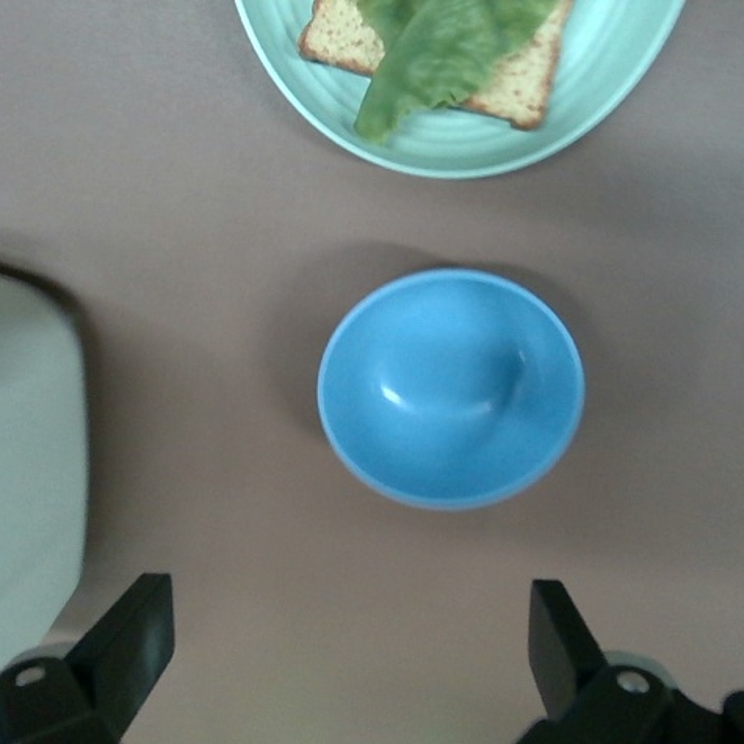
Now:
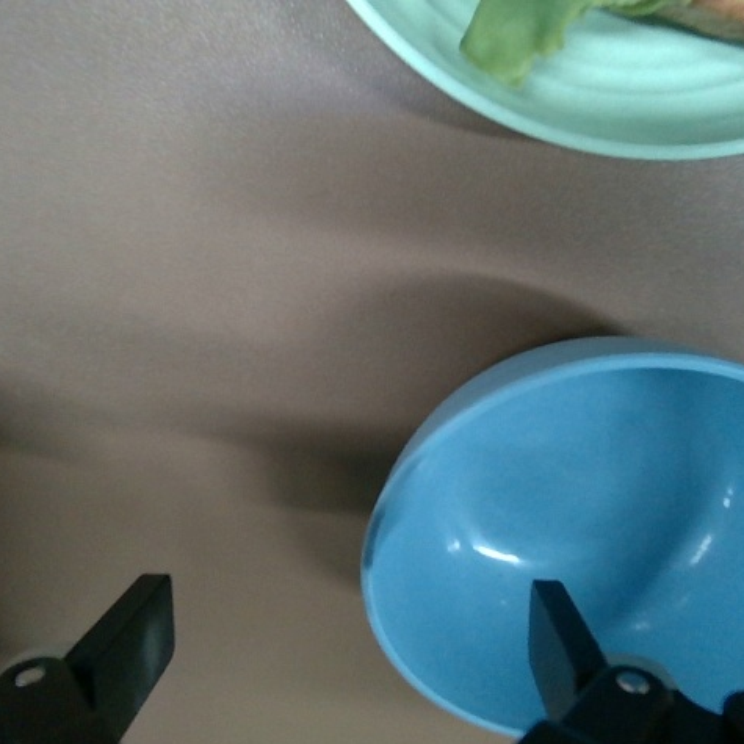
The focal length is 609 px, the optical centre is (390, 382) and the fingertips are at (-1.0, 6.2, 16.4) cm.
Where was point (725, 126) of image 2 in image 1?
[493, 158]
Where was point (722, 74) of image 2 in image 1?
[493, 132]
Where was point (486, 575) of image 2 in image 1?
[391, 410]
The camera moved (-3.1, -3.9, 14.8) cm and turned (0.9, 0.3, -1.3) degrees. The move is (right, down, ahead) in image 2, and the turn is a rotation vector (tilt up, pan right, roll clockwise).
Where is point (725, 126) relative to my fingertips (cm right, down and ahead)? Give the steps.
In image 1: (493, 158)
Lens distortion: small
With the camera's turn undone = (493, 158) rotated by (-0.9, -0.3, 1.3) degrees = (494, 171)
Shift in x = 494 - 725 = -231 px
Pixels from centre = 494 - 390 = 104 px
Depth = (focal length * move right - pixels from centre * move ahead) / shift = (609 * (-3.1) - 104 * 14.8) / (-231) = (-1887.9 - 1539.2) / (-231) = -3427.1 / (-231) = 14.8 cm
Right of the camera ~ 8.3 cm
Down from the camera ~ -6.3 cm
Offset = (right, down, depth) - fingertips = (8.3, -6.3, 14.8) - (-1.0, 6.2, 16.4) = (9.3, -12.5, -1.6) cm
Would closing now pinch that exact spot? no
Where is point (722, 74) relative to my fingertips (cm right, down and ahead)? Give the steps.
In image 1: (493, 132)
Lens distortion: small
With the camera's turn undone = (493, 132) rotated by (-0.9, -0.3, 1.3) degrees = (495, 146)
Shift in x = 495 - 722 = -227 px
Pixels from centre = 495 - 390 = 105 px
Depth = (focal length * move right - pixels from centre * move ahead) / shift = (609 * (-3.1) - 105 * 14.8) / (-227) = (-1887.9 - 1554) / (-227) = -3441.9 / (-227) = 15.2 cm
Right of the camera ~ 8.4 cm
Down from the camera ~ -7.8 cm
Offset = (right, down, depth) - fingertips = (8.4, -7.8, 15.2) - (-1.0, 6.2, 16.4) = (9.4, -14.0, -1.2) cm
Would closing now pinch that exact spot? no
